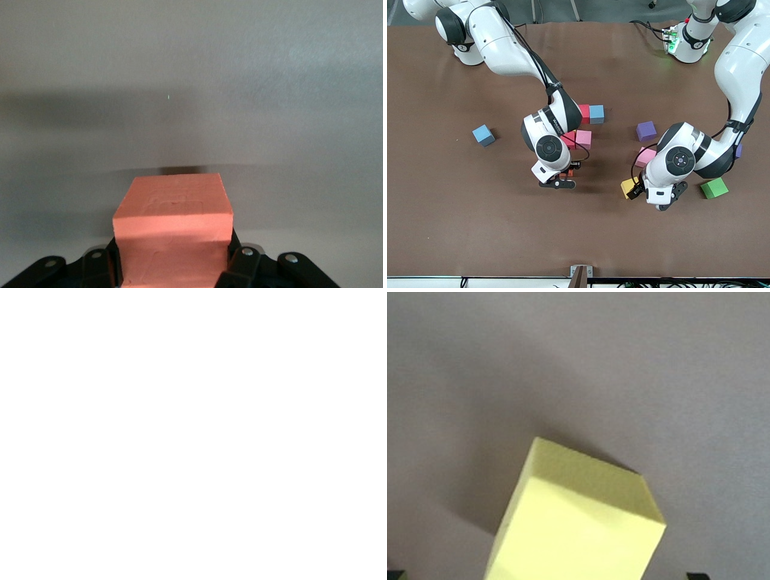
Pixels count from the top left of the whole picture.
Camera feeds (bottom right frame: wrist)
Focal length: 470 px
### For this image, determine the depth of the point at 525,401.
9.4 in.

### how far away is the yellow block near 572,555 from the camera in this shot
7.6 in.

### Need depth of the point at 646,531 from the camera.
7.6 in.

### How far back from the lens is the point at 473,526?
10.0 in.

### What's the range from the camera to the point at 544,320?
9.0 in.

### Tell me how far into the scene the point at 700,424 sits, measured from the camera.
9.7 in.

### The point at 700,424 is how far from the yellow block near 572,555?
3.9 in.

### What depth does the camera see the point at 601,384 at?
9.4 in.

